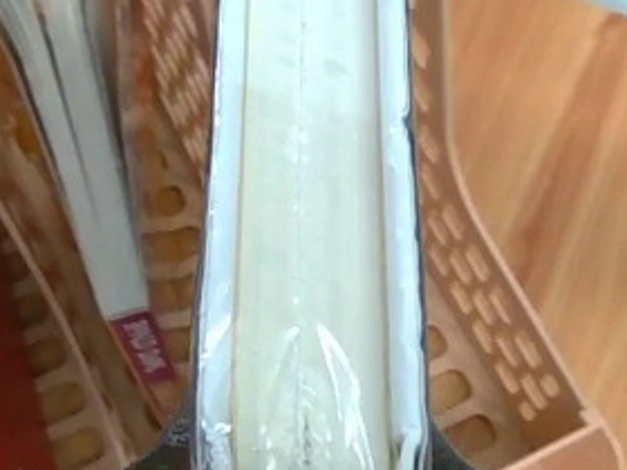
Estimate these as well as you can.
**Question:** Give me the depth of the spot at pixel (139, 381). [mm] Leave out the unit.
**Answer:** 304

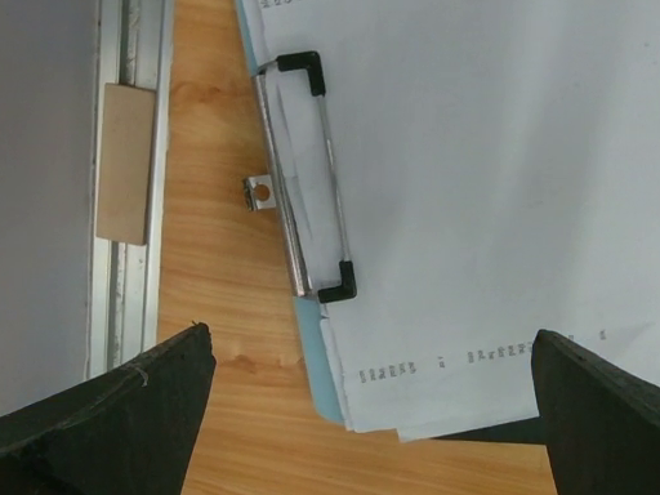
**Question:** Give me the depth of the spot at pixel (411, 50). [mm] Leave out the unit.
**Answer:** 210

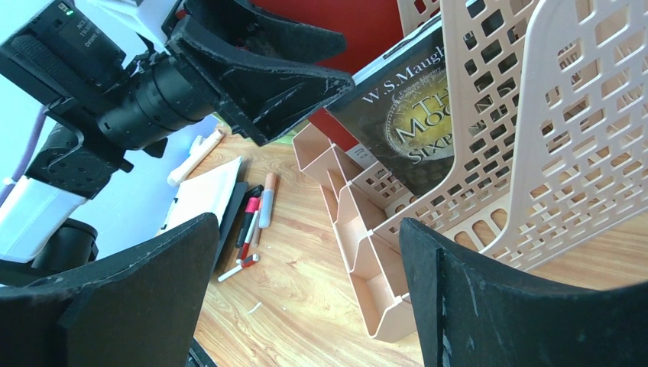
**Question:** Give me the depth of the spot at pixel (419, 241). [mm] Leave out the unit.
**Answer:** 116

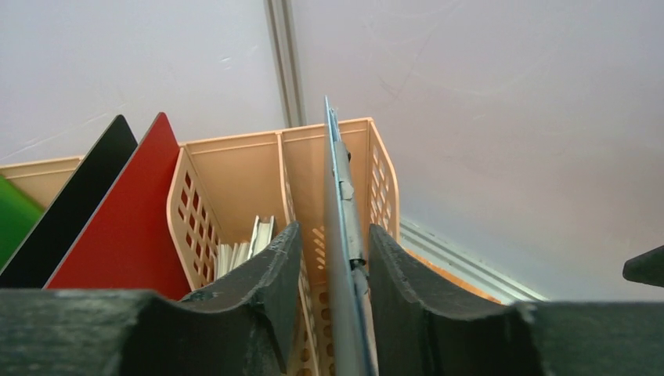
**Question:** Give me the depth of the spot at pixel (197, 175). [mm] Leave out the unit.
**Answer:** 302

